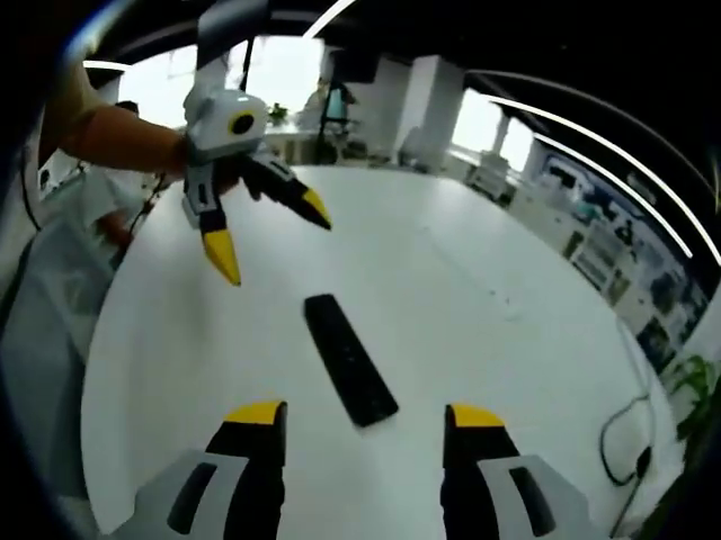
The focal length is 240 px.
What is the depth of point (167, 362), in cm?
17.0
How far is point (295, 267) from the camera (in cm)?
31.5
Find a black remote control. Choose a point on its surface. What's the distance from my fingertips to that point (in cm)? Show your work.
Where the fingertips would meet: at (382, 384), depth ≈ 12.8 cm
Black remote control: at (366, 398), depth ≈ 18.6 cm
Forward = object depth − fingertip depth = 18.6 − 12.8 = 5.8 cm
Right of the fingertips ≈ -0.8 cm
Down from the fingertips ≈ 3.8 cm
Straight-line distance = √(forward² + right² + down²) = √(5.8² + (-0.8)² + 3.8²) = 7.0 cm
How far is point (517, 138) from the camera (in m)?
3.25
